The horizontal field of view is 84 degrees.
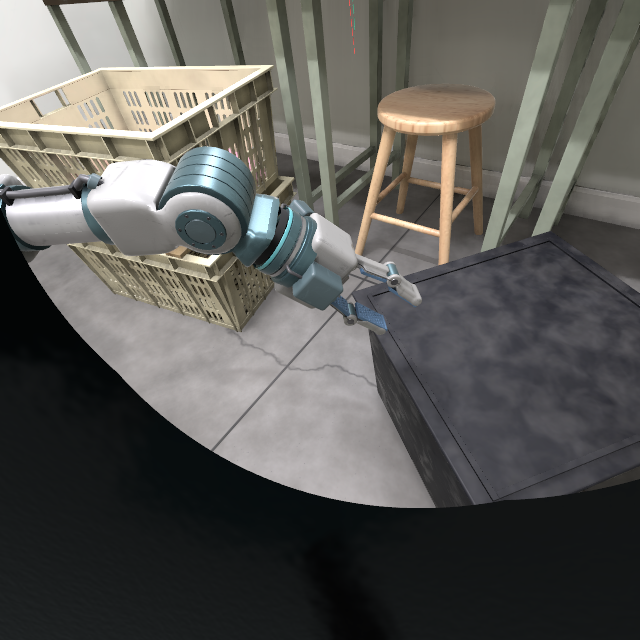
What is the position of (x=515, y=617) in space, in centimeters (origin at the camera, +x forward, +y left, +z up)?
(1.8, -1.0, -1.5)

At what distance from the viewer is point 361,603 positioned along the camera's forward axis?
2.0 centimetres

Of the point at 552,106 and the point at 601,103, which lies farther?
the point at 552,106

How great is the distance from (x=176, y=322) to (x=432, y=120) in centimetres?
90.8

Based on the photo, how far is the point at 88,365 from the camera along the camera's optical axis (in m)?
0.017

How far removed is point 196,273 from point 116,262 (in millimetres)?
344

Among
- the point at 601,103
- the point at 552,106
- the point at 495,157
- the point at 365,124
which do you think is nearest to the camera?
the point at 601,103

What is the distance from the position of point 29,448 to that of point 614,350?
27.15 inches

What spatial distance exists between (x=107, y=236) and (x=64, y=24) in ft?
5.706

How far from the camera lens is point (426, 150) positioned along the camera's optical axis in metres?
1.432

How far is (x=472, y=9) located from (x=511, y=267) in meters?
0.928

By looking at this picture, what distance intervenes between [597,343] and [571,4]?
1.743 ft

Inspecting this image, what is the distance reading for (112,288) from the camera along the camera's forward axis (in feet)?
4.034

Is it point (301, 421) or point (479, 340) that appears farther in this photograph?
point (301, 421)

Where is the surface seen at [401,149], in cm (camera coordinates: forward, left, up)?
(138.6, -31.9, 66.7)

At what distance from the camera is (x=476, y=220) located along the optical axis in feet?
3.930

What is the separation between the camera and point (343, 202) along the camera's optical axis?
3.937 ft

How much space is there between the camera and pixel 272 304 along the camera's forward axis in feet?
3.693

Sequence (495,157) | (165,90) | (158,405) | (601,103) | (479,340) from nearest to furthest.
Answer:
1. (479,340)
2. (601,103)
3. (158,405)
4. (165,90)
5. (495,157)

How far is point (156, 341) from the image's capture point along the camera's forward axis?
42.31 inches

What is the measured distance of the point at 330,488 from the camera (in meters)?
0.738

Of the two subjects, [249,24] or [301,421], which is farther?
[249,24]

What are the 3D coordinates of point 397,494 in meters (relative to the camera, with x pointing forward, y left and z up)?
(0.716, -0.157, -0.353)
